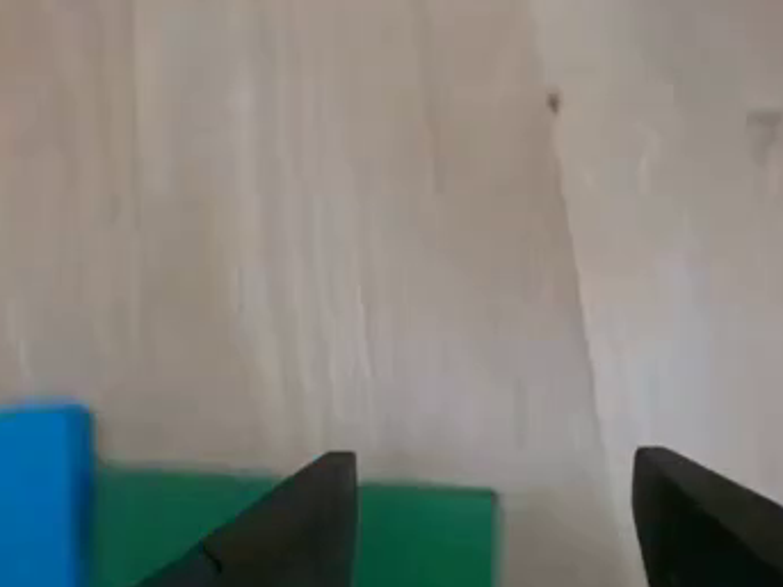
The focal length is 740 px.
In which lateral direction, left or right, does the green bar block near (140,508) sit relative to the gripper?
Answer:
For the green bar block near (140,508), it's left.
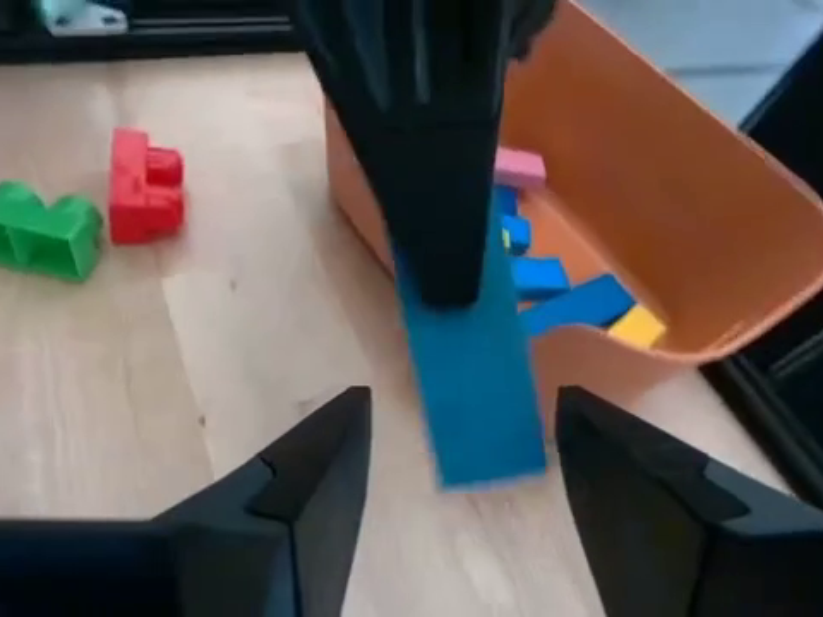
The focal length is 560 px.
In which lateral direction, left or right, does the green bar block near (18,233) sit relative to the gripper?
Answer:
For the green bar block near (18,233), it's left.
